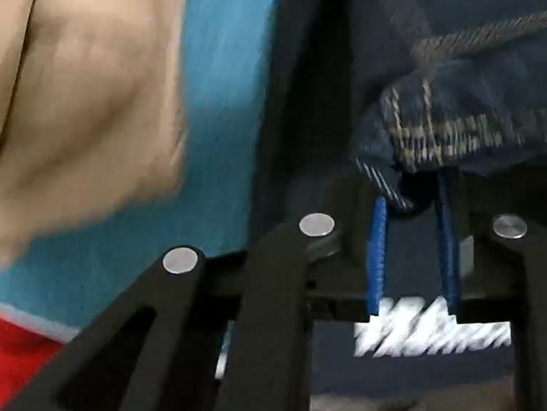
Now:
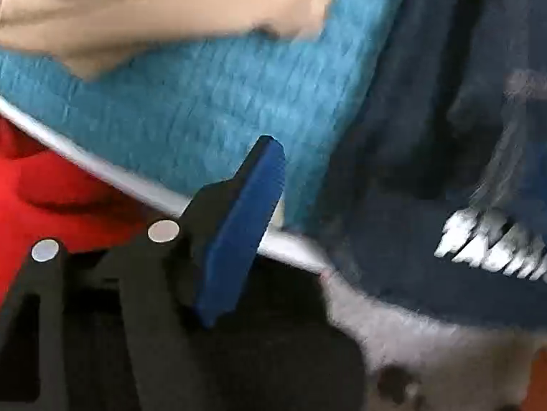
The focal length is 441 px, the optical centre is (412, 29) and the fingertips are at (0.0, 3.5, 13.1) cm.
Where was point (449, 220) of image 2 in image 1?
[359, 325]
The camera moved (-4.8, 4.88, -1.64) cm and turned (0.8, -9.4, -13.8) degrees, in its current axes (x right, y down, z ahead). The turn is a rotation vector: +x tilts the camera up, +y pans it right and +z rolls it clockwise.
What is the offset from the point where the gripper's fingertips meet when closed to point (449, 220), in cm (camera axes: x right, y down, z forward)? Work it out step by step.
In image 1: (359, 325)
Lens distortion: too large to triangulate
Depth by eye ≈ 20.4 cm
Right of the camera ≈ 1.9 cm
Down from the camera ≈ 9.5 cm
Offset = (right, down, depth) - fingertips = (1.9, 9.5, 20.4) - (0.0, 3.5, 13.1) = (1.9, 6.0, 7.3) cm
Between the fingers? no
